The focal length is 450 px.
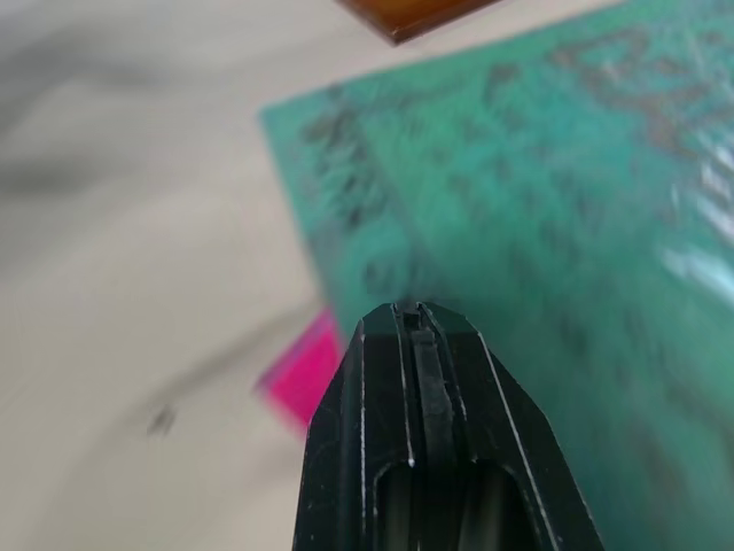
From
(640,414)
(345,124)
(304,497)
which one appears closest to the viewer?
(304,497)

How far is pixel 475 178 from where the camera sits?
133mm

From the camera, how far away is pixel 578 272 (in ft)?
0.35

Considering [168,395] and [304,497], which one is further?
[168,395]

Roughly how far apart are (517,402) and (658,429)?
0.04 meters

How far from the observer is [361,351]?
0.07 meters

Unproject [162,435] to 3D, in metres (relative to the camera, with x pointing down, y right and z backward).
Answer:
(0.048, -0.059, -0.134)

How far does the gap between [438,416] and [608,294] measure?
0.07 meters

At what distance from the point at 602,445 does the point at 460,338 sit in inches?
1.40

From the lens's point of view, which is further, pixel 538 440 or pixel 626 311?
pixel 626 311

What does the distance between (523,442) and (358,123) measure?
0.13 meters

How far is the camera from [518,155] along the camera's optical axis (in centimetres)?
13.8

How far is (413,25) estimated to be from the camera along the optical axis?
0.733ft

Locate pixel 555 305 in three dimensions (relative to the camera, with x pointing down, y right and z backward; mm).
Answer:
(7, 43, -100)

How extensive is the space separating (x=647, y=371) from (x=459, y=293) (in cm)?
4.2

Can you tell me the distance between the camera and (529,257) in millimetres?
107

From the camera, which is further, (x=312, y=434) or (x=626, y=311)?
(x=626, y=311)

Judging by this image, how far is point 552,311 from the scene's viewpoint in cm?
9.9

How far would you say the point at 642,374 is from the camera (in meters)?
0.09

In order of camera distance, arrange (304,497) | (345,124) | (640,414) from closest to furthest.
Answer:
(304,497) → (640,414) → (345,124)

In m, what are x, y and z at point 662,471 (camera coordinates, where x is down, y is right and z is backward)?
(0.035, 0.054, -0.081)

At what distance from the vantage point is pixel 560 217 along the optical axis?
0.398ft

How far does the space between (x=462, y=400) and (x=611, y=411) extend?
0.134 feet
